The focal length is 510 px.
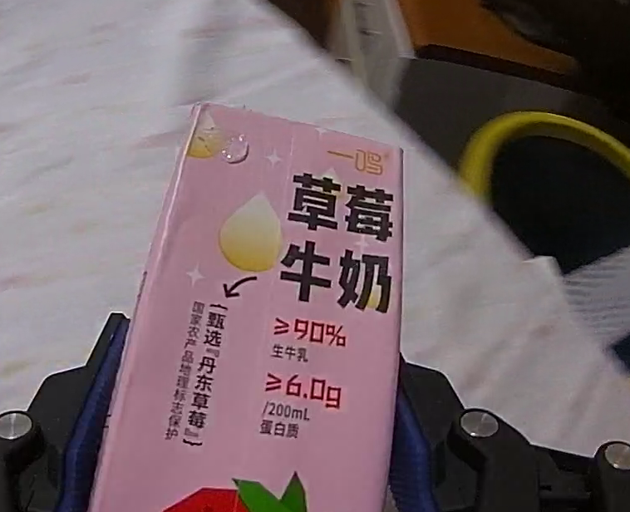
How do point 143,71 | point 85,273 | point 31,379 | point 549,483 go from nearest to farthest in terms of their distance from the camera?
point 549,483 < point 31,379 < point 85,273 < point 143,71

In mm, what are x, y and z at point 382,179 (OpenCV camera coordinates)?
(15, -16, 109)

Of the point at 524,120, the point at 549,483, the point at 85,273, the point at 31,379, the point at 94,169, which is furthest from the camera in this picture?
the point at 524,120

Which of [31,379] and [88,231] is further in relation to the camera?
[88,231]

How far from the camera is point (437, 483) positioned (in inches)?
2.99

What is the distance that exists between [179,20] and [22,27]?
9.5cm

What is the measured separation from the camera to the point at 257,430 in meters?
0.080

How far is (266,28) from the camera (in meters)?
0.289

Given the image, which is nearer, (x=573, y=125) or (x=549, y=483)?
(x=549, y=483)

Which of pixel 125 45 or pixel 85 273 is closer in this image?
pixel 85 273

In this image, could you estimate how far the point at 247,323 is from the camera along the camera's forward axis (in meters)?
0.089

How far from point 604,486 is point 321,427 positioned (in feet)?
0.164

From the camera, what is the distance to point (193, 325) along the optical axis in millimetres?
87

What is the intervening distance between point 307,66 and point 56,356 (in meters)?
0.207

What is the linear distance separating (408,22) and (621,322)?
19.68 inches

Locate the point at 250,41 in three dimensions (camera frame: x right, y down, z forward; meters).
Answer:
(-0.035, -0.125, 0.278)

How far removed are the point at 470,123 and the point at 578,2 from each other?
258 millimetres

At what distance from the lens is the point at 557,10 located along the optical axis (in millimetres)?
650

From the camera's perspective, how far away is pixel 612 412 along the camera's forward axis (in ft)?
0.688

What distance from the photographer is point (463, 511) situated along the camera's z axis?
0.228 ft

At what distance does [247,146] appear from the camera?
0.107 metres

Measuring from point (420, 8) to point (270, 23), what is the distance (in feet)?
1.603

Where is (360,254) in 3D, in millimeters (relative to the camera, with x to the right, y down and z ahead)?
(9, 0, 101)
